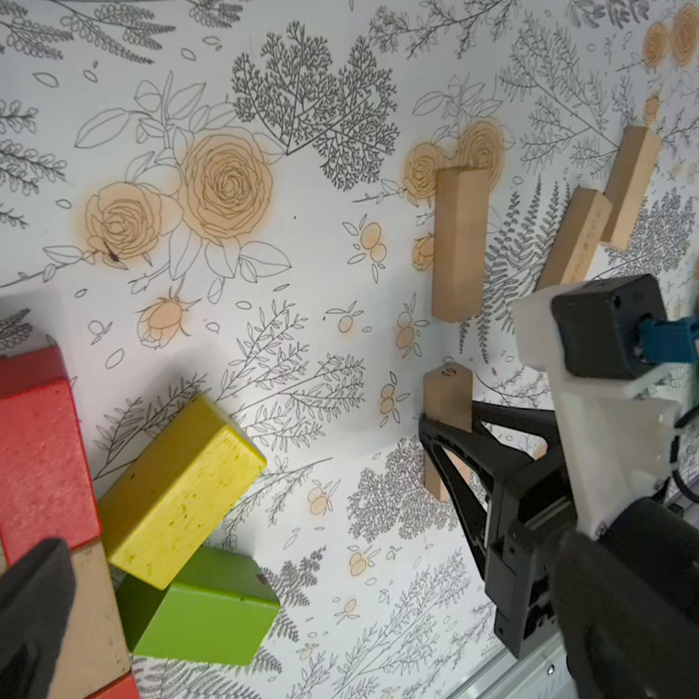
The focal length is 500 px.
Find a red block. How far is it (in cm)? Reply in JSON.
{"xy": [21, 417], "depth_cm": 14.8}
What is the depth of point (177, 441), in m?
0.194
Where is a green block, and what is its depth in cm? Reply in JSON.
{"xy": [207, 619], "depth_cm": 20.2}
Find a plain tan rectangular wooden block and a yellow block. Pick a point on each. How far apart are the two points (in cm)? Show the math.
Plain tan rectangular wooden block: pixel (462, 184), depth ~ 24.4 cm
Yellow block: pixel (178, 490), depth ~ 18.1 cm
Offset in the image plane ~ 17.0 cm
Depth offset = 24.4 - 18.1 = 6.3 cm
Straight-line distance = sqrt(offset in the image plane**2 + depth offset**2) = sqrt(17.0**2 + 6.3**2) = 18.1 cm
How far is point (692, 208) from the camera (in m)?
0.412
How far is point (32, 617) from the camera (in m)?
0.086
